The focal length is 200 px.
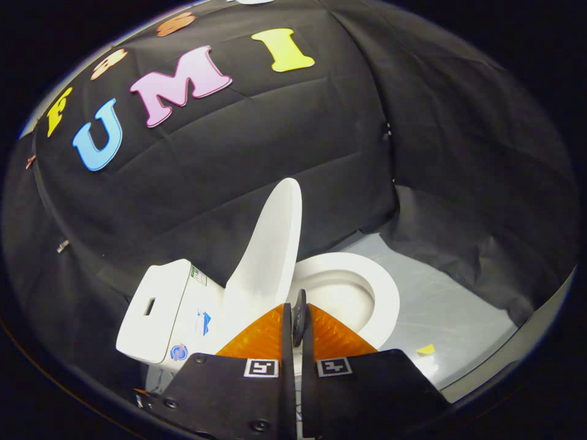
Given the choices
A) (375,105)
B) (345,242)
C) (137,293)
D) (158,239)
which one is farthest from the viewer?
(345,242)

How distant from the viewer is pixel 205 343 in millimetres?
363

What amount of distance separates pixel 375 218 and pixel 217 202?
0.865m

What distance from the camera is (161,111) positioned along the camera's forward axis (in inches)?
20.50

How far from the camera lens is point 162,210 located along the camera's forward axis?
75.8 centimetres

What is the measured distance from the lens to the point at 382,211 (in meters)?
1.072

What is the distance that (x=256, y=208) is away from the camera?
878 mm

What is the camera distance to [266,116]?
0.654m

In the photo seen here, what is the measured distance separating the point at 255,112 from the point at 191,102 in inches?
10.59

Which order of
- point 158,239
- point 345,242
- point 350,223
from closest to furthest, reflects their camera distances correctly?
point 158,239 < point 350,223 < point 345,242

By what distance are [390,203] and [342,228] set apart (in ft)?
1.101

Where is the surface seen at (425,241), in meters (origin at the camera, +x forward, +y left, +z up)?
(0.897, -0.727, -0.133)

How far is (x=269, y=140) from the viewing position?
0.714m

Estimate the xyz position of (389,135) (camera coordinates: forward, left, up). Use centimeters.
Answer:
(79.9, -46.8, 48.1)

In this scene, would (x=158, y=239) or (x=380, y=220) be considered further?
(x=380, y=220)

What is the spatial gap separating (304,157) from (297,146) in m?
0.063

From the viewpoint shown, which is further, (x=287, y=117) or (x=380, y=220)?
(x=380, y=220)

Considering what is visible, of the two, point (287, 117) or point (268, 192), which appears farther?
point (268, 192)

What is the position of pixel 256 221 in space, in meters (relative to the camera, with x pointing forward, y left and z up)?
(0.917, 0.174, -0.008)

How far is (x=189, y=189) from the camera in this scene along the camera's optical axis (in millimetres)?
747

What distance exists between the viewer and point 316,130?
0.727m

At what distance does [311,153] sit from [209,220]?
0.570 m

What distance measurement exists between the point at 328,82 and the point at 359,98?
162 mm
